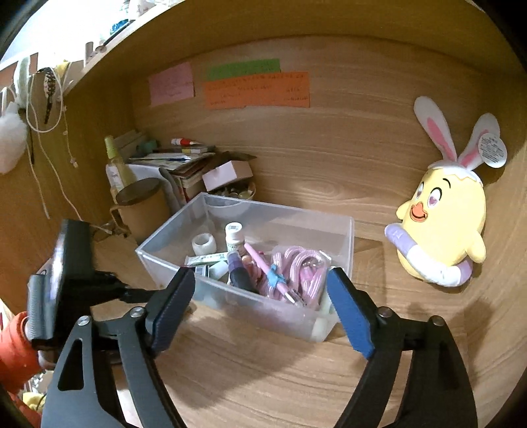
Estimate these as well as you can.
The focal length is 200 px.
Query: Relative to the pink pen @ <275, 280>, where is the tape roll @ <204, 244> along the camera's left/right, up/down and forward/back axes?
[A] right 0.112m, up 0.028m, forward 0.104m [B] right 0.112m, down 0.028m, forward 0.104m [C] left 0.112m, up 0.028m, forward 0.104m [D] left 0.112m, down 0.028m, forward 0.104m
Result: [C]
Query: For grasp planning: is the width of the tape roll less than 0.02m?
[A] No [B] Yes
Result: [A]
